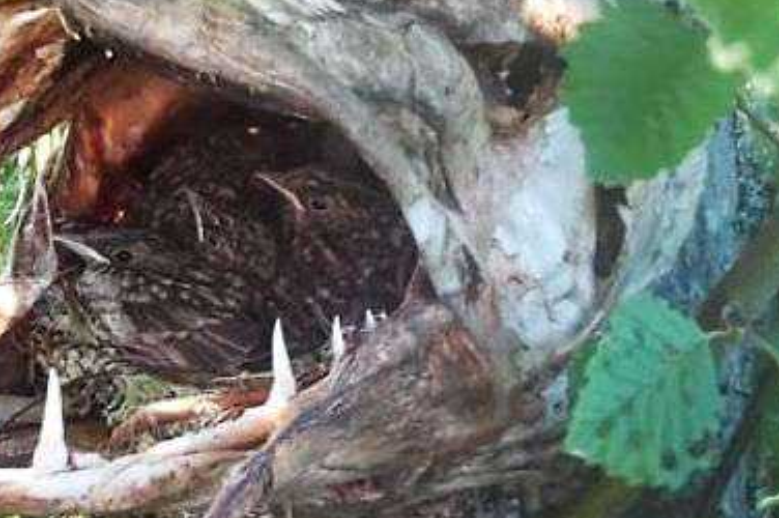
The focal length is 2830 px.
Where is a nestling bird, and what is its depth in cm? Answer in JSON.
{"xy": [141, 315], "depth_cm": 74.1}
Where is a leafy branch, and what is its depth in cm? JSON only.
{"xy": [612, 494], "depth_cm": 65.0}
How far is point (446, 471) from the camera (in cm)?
64.2
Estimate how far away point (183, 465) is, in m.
0.599
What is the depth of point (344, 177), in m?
0.741
